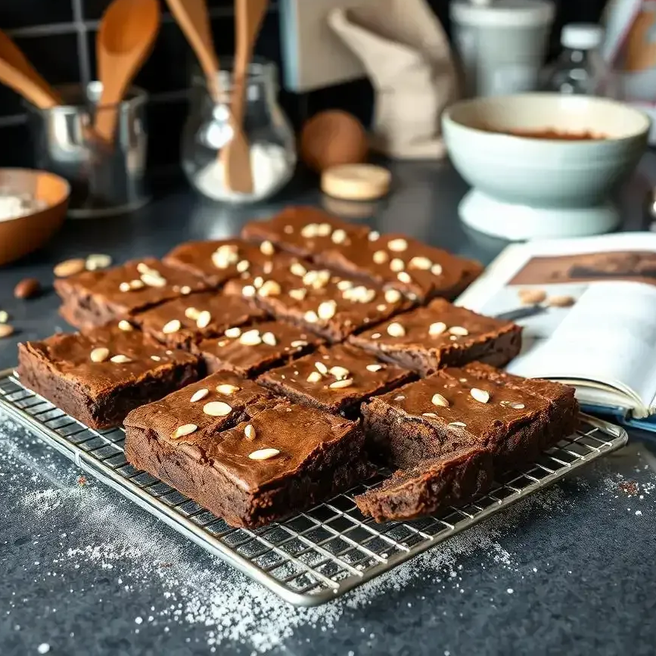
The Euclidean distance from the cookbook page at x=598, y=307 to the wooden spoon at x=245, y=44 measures 0.5 m.
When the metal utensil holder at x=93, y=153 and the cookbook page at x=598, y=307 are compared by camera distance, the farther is the metal utensil holder.
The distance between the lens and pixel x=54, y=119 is 1.4 m.
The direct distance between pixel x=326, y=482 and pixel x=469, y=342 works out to 0.2 m.
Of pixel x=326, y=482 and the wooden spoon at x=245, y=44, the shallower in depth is pixel x=326, y=482.
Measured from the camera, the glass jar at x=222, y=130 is 1.5 m away.
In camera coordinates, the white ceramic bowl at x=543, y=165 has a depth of 1.4 m.
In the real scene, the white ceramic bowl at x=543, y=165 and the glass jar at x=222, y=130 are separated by 0.3 m, point to point.
